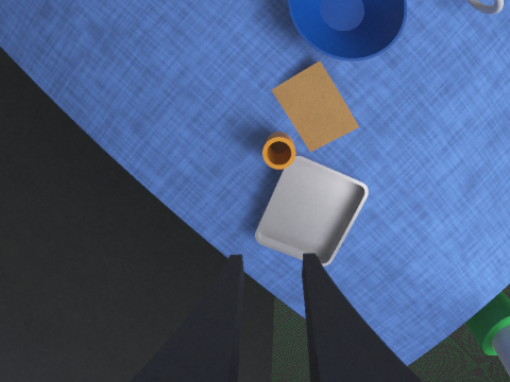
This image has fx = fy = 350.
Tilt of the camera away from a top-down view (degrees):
19°
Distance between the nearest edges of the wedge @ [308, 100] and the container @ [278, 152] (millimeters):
11 mm
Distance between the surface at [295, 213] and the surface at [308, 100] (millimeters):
133 mm
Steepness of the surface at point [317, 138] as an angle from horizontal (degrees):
16°
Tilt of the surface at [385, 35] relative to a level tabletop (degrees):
51°
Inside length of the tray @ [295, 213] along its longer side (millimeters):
107 mm
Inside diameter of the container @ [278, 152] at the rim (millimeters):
24 mm
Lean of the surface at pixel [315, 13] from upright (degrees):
40°
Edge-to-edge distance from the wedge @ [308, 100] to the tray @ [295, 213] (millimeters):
4 mm
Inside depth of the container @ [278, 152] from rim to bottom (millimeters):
46 mm
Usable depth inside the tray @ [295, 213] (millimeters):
17 mm
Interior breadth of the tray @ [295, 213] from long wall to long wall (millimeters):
91 mm
